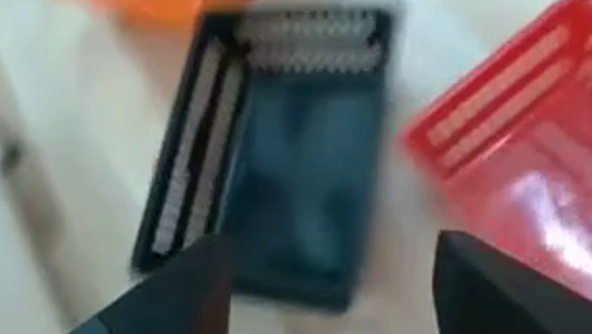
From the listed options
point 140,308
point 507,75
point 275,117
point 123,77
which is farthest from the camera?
point 123,77

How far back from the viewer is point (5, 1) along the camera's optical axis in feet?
1.677

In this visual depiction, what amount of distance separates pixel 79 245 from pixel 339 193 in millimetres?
163

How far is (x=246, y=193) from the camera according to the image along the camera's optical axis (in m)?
0.388

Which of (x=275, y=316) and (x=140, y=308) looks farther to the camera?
(x=275, y=316)

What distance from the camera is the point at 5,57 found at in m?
0.489

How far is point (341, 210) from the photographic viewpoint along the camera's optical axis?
0.367 m

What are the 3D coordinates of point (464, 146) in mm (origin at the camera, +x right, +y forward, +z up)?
(83, 339, 10)

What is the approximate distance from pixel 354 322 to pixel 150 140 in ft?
0.565

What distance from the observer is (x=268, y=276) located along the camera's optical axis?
35.8cm

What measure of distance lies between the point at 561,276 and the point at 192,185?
7.47 inches

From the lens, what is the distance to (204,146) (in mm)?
374

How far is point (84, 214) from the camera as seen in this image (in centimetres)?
41.7

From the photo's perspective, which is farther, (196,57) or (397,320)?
(196,57)

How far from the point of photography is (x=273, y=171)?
38.8 cm

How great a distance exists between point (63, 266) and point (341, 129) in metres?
0.187

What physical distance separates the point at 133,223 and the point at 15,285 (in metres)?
0.075

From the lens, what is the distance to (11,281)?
36.7 cm

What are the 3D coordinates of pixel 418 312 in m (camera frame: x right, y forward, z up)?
(0.060, 0.337, -0.071)

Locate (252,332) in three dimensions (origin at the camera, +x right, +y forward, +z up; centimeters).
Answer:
(-2.3, 35.8, -8.7)

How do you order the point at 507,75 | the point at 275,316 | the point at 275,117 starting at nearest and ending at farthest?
the point at 507,75 < the point at 275,316 < the point at 275,117

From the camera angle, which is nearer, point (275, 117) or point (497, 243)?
point (497, 243)

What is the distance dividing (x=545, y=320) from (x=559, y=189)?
0.920 ft
